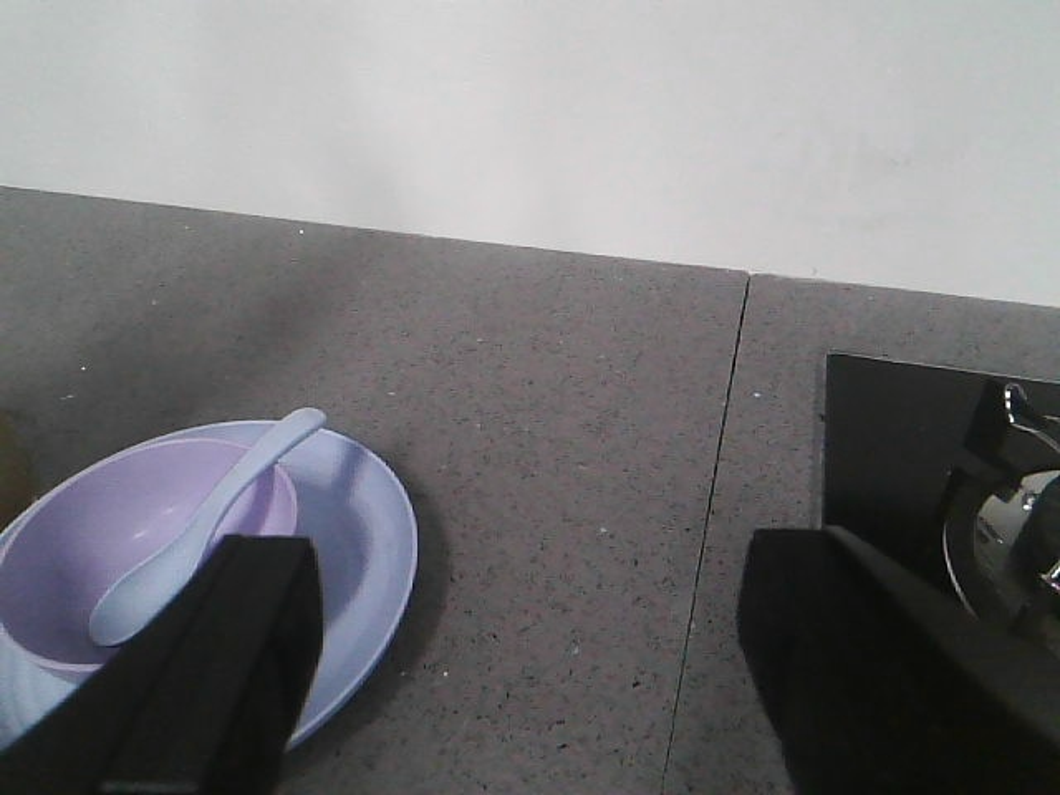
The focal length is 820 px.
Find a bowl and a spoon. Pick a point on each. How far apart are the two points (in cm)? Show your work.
Bowl: pixel (130, 504), depth ≈ 43.7 cm
Spoon: pixel (141, 592), depth ≈ 42.5 cm
Difference across the image ≈ 4.5 cm
Depth difference = 43.7 − 42.5 = 1.2 cm
Straight-line distance = √(difference across the image² + depth difference²) = √(4.5² + 1.2²) = 4.7 cm
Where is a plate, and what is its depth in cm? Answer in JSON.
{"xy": [355, 509], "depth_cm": 45.6}
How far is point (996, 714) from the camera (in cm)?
6.9
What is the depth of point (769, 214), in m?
0.631
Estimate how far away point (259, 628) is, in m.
0.083
